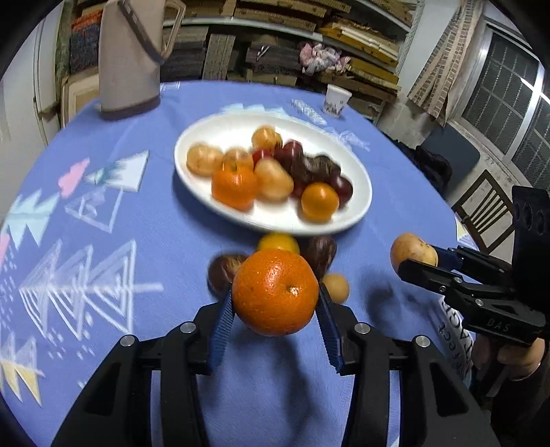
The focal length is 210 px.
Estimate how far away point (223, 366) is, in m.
0.127
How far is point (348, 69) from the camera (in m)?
1.072
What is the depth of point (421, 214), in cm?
31.3
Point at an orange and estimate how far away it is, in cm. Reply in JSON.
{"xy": [275, 286], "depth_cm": 9.3}
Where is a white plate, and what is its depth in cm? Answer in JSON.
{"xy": [224, 131], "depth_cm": 29.1}
